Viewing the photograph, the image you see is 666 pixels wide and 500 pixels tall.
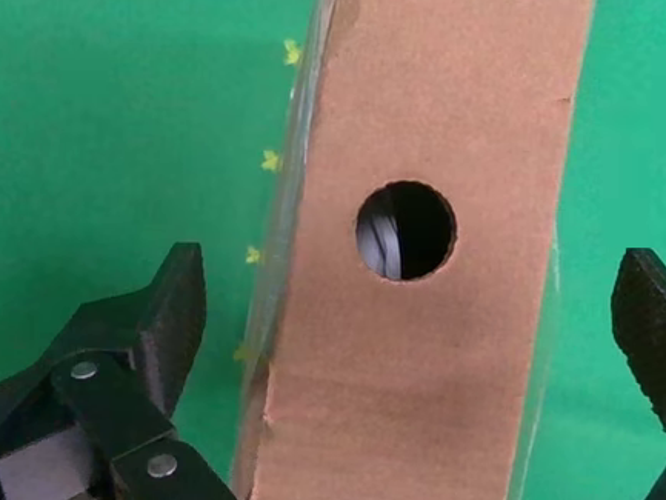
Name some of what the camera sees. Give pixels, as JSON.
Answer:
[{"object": "cardboard box", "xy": [437, 191]}]

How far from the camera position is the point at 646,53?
376 millimetres

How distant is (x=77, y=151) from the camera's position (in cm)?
37.0

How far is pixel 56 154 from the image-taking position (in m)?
0.370

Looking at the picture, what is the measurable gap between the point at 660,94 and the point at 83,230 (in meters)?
0.336

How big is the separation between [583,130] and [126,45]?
260 millimetres

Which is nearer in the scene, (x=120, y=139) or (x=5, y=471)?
(x=5, y=471)

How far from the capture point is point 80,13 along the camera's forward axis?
1.201 feet

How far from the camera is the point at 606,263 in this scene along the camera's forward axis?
0.384 m

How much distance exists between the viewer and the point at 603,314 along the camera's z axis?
38.6cm

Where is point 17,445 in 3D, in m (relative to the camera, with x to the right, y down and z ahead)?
(-0.044, 0.027, 0.097)

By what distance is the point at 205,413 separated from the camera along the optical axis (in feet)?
1.245

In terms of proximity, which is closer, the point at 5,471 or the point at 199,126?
the point at 5,471

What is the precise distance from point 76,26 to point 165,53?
0.049 m

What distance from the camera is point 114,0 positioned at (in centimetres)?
36.6

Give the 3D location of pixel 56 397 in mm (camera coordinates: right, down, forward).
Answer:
(-42, 22, 104)

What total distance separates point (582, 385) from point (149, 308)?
328 millimetres
